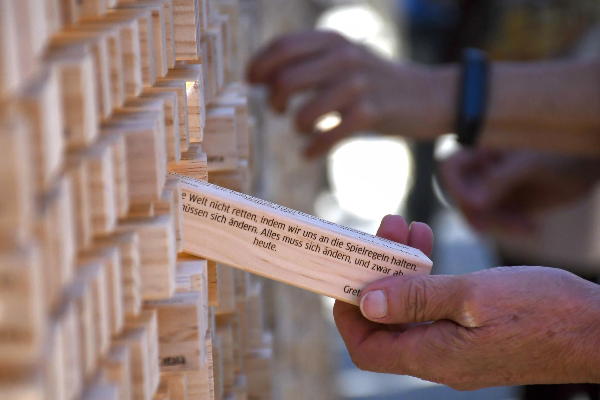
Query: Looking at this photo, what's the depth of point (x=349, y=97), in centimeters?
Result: around 61.1 cm
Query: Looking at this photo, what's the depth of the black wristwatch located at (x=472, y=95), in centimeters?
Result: around 63.3 cm
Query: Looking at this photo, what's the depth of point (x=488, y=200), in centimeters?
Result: around 81.9 cm
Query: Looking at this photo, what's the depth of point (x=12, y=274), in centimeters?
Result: around 24.6 cm
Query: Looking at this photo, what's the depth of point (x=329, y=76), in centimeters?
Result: around 61.0 cm
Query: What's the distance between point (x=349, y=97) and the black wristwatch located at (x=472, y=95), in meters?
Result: around 0.084 m
